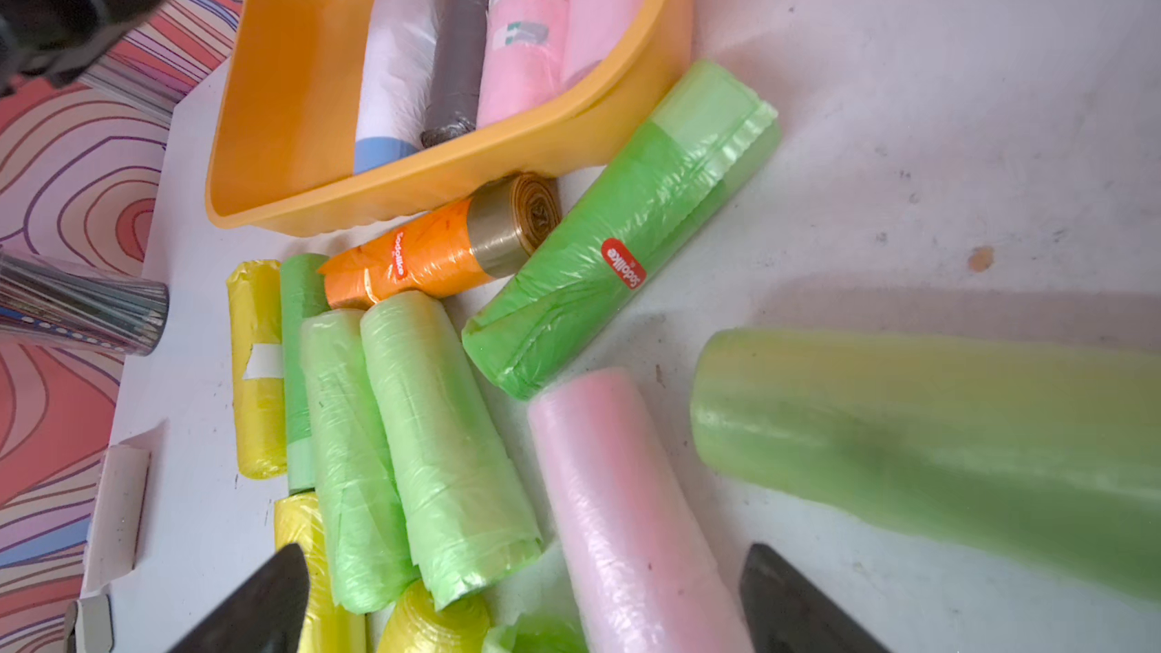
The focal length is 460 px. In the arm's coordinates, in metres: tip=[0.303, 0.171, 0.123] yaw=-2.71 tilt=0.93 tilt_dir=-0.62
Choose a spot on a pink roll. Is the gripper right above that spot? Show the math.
Pink roll: at (628, 525)
Spot straight below the gripper: (653, 531)
Error right in the picture ≈ -0.008 m
Error up in the picture ≈ 0.002 m
Picture right, in the arm's axes = (cos(yaw), sin(yaw)) = (cos(-2.71), sin(-2.71)) = (-0.908, -0.418)
Picture up, in the arm's axes = (-sin(yaw), cos(yaw)) = (0.418, -0.908)
Move = error right × picture right + error up × picture up = -0.008 × (-0.908, -0.418) + 0.002 × (0.418, -0.908) = (0.008, 0.002) m
Goal = tip + move = (0.303, 0.171) + (0.008, 0.002) = (0.311, 0.173) m
Distance to move = √(0.008² + 0.002²) = 0.008 m
Lined up (within 0.02 m)? 0.008 < 0.02, so yes
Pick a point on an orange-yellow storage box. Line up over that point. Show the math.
Orange-yellow storage box: at (284, 73)
Spot straight below the gripper: (653, 531)
Error right in the picture ≈ -0.298 m
Error up in the picture ≈ 0.320 m
Picture right, in the arm's axes = (cos(yaw), sin(yaw)) = (cos(-2.71), sin(-2.71)) = (-0.908, -0.418)
Picture up, in the arm's axes = (-sin(yaw), cos(yaw)) = (0.418, -0.908)
Move = error right × picture right + error up × picture up = -0.298 × (-0.908, -0.418) + 0.320 × (0.418, -0.908) = (0.404, -0.166) m
Goal = tip + move = (0.303, 0.171) + (0.404, -0.166) = (0.707, 0.005) m
Distance to move = √(0.404² + (-0.166)²) = 0.437 m
Lined up before moving (within 0.02 m)? 0.437 ≥ 0.02, so no
